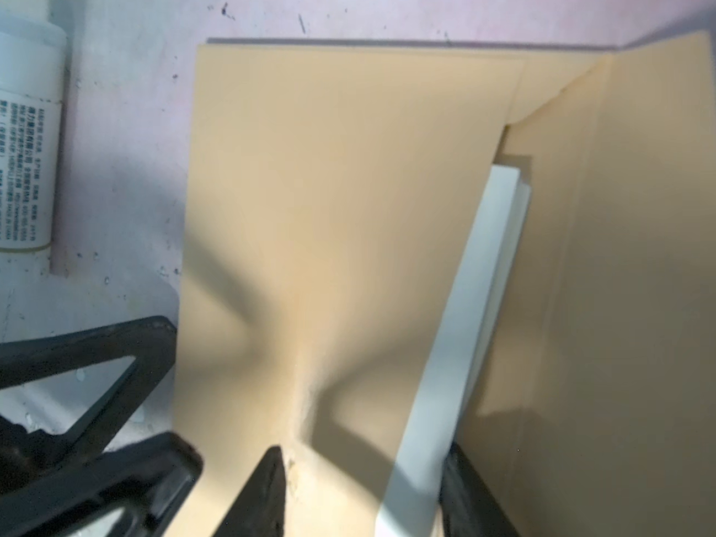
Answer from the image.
What is the depth gap between the gripper fingertips and the envelope, along the approach direction only (centimetres)?
3.4 cm.
Compute the up-down displacement of the envelope from the gripper's pointing axis in the tool frame. Use centimetres.
Move 5.6 cm up.
How big a vertical shift, in the tool frame, aims the gripper at the letter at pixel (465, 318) (centimetres)?
Should be 3.7 cm up.
I want to know how far the letter is from the camera. Use centimetres.
Maybe 8.5 cm.
Work out how far left or right the envelope is from the claw. Use centimetres.
My estimate is 0.4 cm left.
What's the sideways correction so the jaws line up with the letter (centimetres)?
Probably 2.6 cm right.
